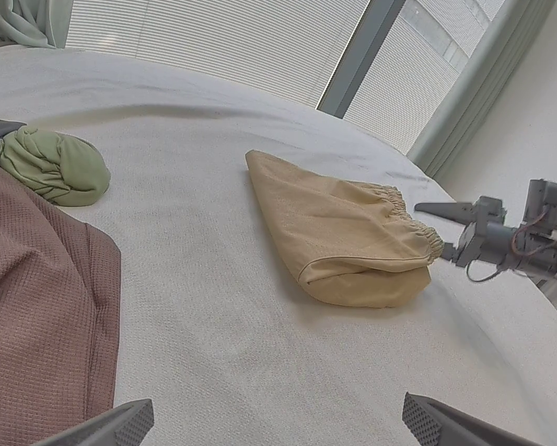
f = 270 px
From the lens, point x=450, y=143 is about 168.7 cm away.
Point x=82, y=329 lies at roughly 13.9 cm from the camera.
Of point x=481, y=164 and point x=428, y=253, the lower depth value goes to point x=428, y=253.
Between point x=220, y=186 and point x=431, y=162, the one that comes first in depth is point x=220, y=186.
Measured from the camera, point x=48, y=113 is 33.4 cm away.
